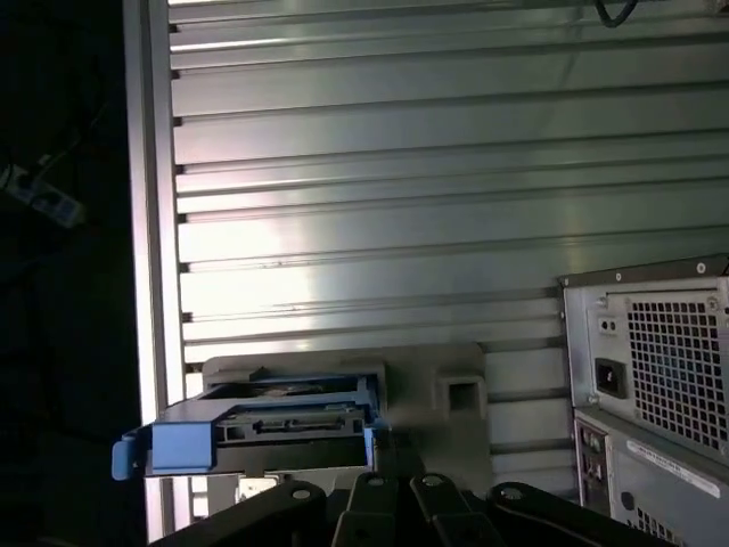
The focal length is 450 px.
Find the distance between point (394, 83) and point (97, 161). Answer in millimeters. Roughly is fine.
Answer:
1131mm.
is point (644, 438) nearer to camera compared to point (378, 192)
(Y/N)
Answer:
Y.
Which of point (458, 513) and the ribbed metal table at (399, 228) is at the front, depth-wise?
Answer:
Point (458, 513).
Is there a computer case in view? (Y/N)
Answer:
Y.
